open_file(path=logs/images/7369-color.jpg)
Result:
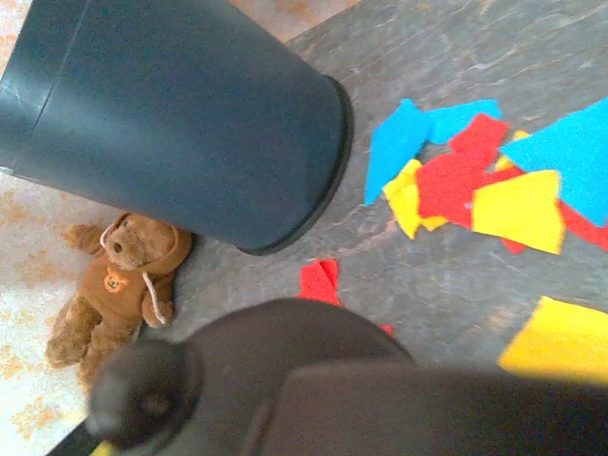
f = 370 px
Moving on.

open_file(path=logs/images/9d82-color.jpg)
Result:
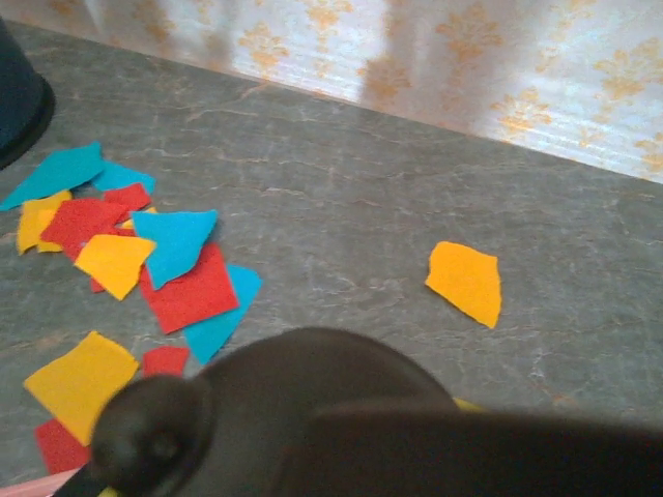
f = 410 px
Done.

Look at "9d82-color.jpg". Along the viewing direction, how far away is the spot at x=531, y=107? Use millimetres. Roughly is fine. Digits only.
397
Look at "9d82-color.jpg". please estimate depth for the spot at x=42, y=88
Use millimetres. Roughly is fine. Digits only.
422
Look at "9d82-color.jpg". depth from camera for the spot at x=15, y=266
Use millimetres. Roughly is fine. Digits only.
317
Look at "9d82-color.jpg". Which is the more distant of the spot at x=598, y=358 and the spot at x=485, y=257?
spot at x=485, y=257
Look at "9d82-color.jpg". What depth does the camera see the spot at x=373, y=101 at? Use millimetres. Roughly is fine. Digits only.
454
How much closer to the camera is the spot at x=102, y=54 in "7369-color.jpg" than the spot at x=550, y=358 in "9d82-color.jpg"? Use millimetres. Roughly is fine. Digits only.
64
